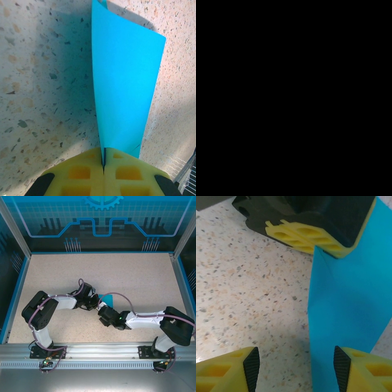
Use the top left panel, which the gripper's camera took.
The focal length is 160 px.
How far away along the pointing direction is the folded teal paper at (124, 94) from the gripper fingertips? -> approximately 3.7 cm
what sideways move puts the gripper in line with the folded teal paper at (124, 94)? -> right by 1.4 cm
